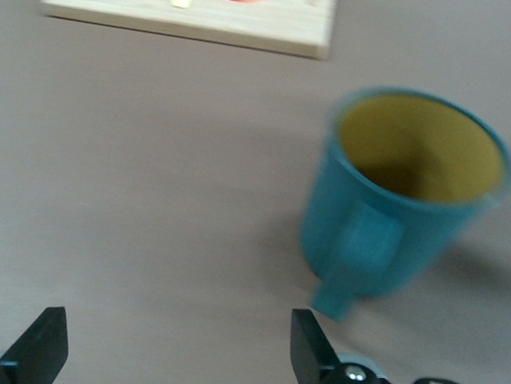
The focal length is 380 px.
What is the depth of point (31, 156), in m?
0.300
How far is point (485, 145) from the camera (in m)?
0.184
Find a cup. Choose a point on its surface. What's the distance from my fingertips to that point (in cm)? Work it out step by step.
Where the fingertips would meet: at (178, 330), depth ≈ 16.4 cm
Cup: at (403, 204), depth ≈ 16.5 cm
Forward = object depth − fingertip depth = 16.5 − 16.4 = 0.1 cm
Right of the fingertips ≈ 9.8 cm
Down from the fingertips ≈ -5.4 cm
Total distance = √(forward² + right² + down²) = √(0.1² + 9.8² + (-5.4)²) = 11.2 cm
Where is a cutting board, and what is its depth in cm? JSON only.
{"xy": [298, 20], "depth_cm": 42.0}
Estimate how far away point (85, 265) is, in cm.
23.8
